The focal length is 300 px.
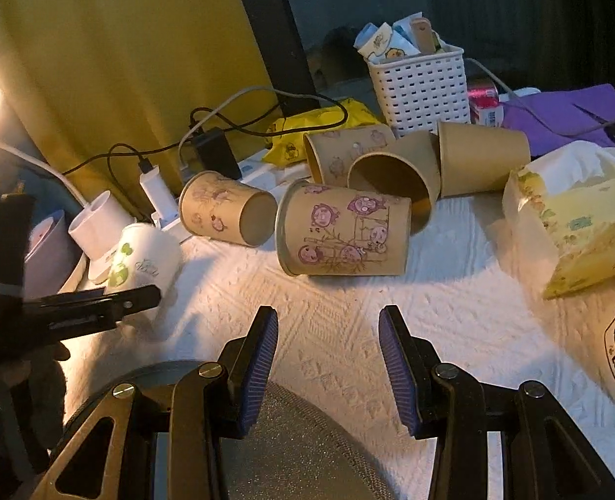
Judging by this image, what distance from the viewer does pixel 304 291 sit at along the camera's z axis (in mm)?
232

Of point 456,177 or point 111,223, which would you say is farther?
point 111,223

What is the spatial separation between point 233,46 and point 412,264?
0.298m

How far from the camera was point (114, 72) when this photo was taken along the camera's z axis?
0.953 ft

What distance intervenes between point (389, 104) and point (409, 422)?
0.295m

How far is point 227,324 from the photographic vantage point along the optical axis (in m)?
0.231

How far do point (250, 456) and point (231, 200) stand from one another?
20.8 centimetres

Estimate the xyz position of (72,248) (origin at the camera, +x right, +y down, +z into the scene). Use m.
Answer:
(-0.356, 0.004, 0.354)

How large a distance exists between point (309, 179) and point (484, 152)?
20.4 cm

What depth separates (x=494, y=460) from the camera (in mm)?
101

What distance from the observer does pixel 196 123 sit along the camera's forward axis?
0.322 metres

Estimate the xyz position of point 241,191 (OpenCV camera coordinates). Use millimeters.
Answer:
(-61, -53, 269)

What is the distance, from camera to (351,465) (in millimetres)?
127

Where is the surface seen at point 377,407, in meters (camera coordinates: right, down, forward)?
(0.038, 0.088, 0.149)

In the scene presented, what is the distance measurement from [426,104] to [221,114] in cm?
23.1

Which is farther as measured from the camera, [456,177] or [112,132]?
[112,132]

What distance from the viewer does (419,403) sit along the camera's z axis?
6.8 cm

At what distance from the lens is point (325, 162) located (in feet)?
0.863

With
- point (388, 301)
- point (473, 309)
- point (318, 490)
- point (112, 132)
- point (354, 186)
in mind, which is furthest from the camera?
point (112, 132)

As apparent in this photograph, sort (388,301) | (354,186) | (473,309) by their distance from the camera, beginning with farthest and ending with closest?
(354,186)
(388,301)
(473,309)

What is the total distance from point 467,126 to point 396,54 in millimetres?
122

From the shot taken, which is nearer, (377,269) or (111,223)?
(377,269)

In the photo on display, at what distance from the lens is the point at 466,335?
16.0 centimetres
